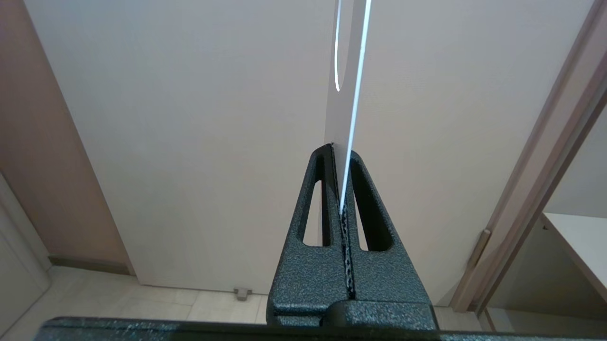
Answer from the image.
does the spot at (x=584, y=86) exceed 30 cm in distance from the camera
yes

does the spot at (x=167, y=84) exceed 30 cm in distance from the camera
yes

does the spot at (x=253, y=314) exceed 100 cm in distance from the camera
no

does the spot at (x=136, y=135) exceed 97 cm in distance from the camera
no

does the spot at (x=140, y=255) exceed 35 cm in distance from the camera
yes

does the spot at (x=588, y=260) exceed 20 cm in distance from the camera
yes

